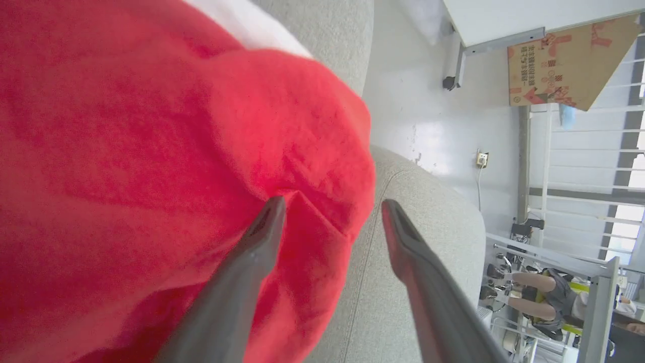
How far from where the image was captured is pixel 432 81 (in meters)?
1.054

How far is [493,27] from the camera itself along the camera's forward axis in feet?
3.239

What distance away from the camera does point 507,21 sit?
3.102 feet

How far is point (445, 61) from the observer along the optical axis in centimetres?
115.0

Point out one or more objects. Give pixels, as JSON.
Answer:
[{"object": "seated person", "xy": [549, 292]}, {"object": "grey cushion", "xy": [418, 212]}, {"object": "cardboard box", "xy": [565, 60]}, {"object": "garment", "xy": [126, 152]}, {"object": "white strip", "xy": [251, 25]}]

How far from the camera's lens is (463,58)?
47.19 inches

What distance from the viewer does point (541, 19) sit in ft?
2.942

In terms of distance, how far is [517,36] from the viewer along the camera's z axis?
1001 millimetres

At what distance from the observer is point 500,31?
0.996 metres
